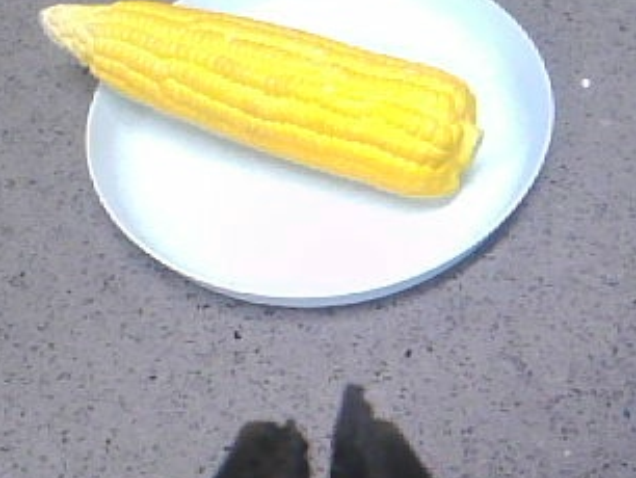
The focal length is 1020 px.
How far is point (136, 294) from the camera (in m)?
0.38
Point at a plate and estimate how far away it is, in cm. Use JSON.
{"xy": [252, 225], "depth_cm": 38.6}
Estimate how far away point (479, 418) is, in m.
0.34
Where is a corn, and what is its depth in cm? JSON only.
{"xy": [383, 121], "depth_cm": 35.7}
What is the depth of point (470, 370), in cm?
34.7
